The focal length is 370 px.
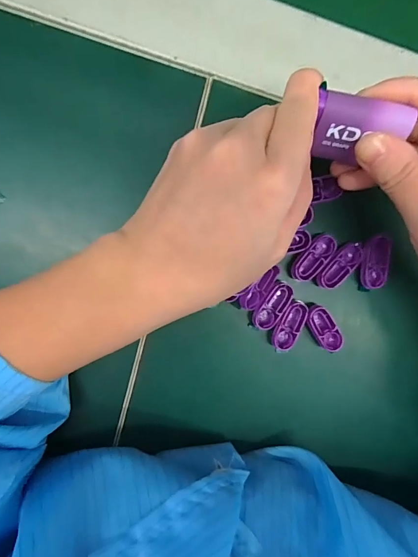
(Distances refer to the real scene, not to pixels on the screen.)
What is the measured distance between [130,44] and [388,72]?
0.157 m

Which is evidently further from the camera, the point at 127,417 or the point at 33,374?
the point at 127,417

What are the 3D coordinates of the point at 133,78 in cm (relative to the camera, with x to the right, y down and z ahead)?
(-4.5, -11.4, 22.3)

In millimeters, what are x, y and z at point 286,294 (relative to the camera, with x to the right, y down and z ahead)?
(49, 13, 240)

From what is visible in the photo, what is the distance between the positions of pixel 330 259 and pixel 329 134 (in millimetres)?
80

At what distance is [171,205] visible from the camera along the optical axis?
0.528 ft

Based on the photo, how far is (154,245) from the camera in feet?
0.541

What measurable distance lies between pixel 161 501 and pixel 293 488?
88 millimetres

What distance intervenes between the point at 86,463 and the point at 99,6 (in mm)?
256

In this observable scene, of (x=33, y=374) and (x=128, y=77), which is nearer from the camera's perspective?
(x=33, y=374)

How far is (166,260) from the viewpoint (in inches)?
6.41

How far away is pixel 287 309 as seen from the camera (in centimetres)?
24.1

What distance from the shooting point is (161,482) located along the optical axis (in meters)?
0.181

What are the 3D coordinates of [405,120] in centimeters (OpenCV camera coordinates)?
(8.9, -7.0, 18.0)

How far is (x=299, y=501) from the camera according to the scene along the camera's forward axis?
8.21 inches

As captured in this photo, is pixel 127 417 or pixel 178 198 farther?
pixel 127 417

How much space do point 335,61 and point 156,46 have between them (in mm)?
108

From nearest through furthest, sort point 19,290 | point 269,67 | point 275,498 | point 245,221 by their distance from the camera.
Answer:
1. point 245,221
2. point 19,290
3. point 275,498
4. point 269,67

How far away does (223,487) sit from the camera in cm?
18.1

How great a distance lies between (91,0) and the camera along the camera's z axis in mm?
217

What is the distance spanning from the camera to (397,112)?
0.179 m

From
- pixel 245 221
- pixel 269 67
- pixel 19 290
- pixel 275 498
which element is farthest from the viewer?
pixel 269 67

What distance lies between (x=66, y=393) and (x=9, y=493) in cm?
6.1
